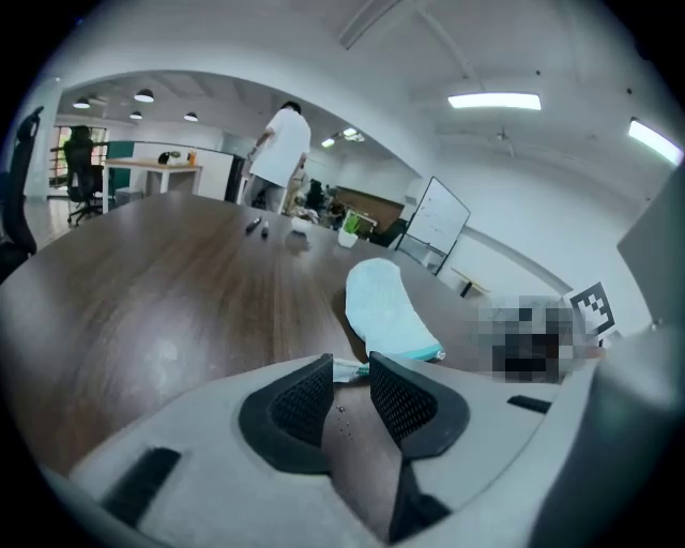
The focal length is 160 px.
<question>What is the distance between the camera and the spot at pixel 487,283 in millimeters? Number only.</question>
<answer>2178</answer>
<question>At which pixel can you see the pouch, and how far away, in millimeters?</question>
<answer>387,311, 255 mm</answer>
<question>Which of these is closer to the viewer: the spot at pixel 274,294 or the spot at pixel 212,350?</question>
<answer>spot at pixel 212,350</answer>
